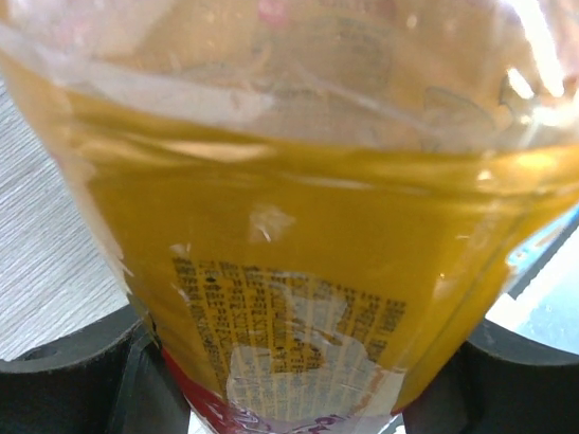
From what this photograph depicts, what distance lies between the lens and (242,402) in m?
0.088

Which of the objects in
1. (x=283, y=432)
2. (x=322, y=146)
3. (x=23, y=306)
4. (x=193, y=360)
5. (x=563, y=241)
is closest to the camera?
(x=322, y=146)

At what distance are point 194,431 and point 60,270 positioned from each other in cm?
14.5

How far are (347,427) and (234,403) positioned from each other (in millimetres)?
29

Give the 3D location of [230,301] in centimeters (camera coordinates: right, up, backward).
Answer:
(-0.9, -1.2, -6.1)

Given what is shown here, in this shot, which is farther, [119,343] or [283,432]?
[283,432]

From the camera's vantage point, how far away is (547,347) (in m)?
0.073

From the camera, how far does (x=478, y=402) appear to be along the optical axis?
6.8 cm

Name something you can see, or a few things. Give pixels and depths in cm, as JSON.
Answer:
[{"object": "yellow label", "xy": [284, 332], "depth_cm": 6.5}, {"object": "amber bottle", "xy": [315, 221], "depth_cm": 5.1}]

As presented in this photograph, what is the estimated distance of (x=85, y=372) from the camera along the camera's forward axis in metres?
0.067

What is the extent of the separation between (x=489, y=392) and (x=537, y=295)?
0.386 meters

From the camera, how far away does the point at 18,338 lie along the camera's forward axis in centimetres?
26.0

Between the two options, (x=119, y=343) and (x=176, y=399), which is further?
(x=176, y=399)

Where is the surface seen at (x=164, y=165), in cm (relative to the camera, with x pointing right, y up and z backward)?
(-1.5, 0.6, -5.0)

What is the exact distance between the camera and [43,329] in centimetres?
26.4

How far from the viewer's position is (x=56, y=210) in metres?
0.263

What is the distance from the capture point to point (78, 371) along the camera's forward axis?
2.55 inches
